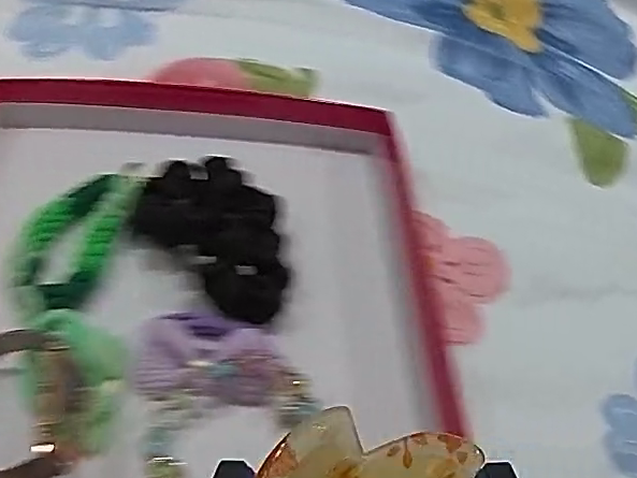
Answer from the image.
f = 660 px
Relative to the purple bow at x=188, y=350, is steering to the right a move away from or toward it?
Away from.
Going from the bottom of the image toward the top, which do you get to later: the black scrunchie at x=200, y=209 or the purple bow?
The black scrunchie.
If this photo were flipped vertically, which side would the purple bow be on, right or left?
Left.
